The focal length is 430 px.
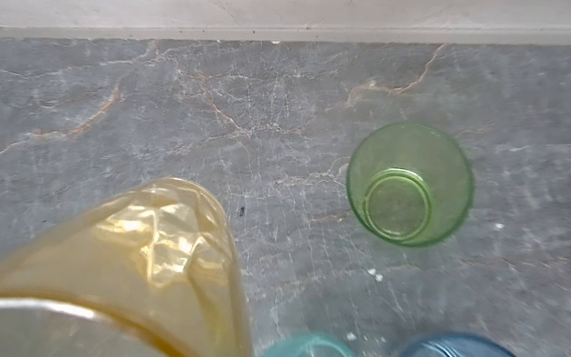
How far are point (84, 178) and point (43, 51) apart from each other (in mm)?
171

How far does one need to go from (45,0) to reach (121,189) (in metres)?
0.232

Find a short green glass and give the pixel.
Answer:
[409,184]

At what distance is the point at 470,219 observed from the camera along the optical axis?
0.376 meters

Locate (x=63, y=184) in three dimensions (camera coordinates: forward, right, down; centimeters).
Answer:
(44.4, -24.1, 0.6)

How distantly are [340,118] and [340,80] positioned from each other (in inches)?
1.49

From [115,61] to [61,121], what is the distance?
0.088m

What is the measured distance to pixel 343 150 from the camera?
15.99 inches

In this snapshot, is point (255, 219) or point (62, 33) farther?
point (62, 33)

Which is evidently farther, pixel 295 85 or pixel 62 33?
pixel 62 33

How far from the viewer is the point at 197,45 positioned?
0.458m

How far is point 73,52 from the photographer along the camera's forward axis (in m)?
0.484

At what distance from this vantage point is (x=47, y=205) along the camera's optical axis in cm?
44.1

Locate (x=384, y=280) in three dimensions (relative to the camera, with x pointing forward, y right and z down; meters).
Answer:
(0.375, 0.083, 0.082)

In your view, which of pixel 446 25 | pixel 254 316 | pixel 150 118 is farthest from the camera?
pixel 150 118

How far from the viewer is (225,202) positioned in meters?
0.411

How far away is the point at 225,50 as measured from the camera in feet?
1.479

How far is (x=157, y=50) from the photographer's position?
1.524 feet
